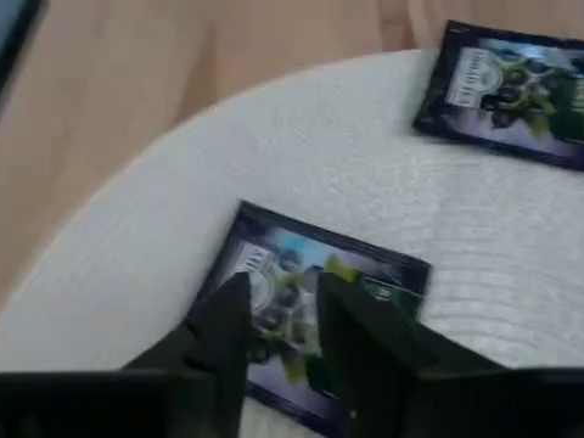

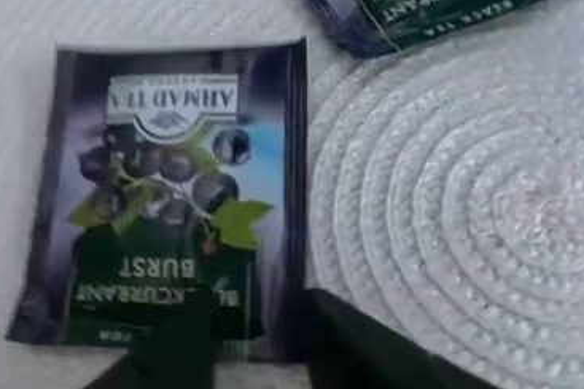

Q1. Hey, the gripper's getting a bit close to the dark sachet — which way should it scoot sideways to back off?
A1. right

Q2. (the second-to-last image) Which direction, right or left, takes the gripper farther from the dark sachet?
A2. left

